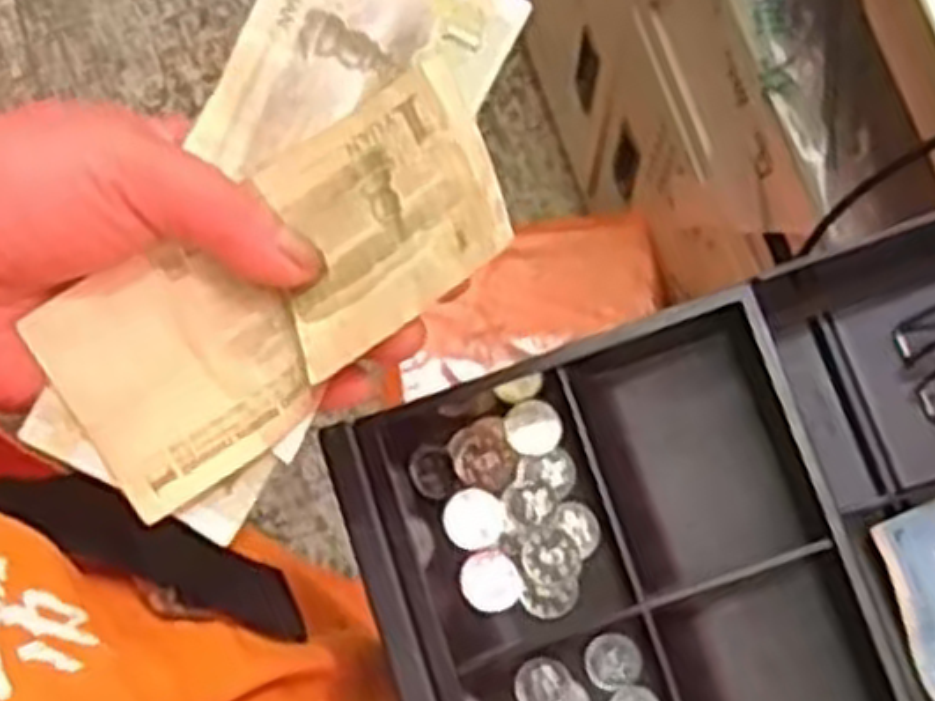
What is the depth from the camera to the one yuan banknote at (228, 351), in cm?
32.5
